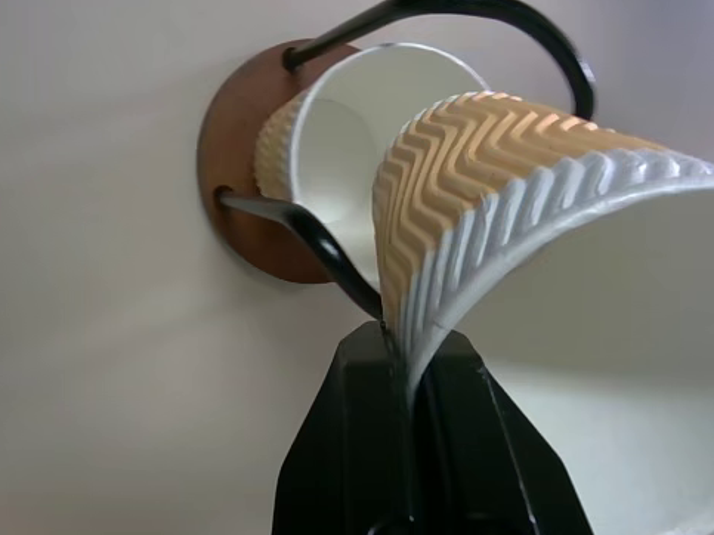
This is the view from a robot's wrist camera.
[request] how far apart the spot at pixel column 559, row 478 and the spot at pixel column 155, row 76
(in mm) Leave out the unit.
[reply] 220
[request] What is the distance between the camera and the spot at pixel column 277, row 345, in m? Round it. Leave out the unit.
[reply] 0.27
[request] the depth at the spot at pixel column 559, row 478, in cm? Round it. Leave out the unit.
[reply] 6
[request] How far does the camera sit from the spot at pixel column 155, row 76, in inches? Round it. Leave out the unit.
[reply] 9
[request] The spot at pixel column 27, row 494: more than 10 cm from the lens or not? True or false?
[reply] true
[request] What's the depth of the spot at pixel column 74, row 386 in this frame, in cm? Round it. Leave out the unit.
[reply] 23
